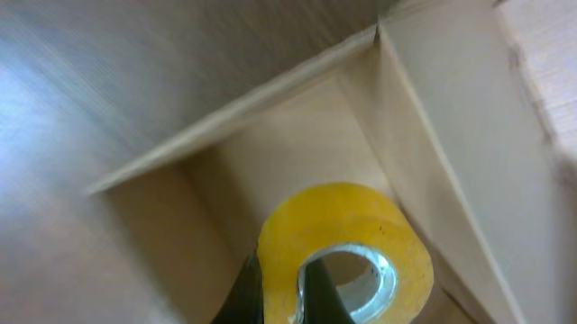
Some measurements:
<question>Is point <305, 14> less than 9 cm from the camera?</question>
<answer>no</answer>
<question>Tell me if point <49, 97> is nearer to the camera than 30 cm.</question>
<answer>yes</answer>
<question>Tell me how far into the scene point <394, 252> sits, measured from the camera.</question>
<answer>7.9 cm</answer>
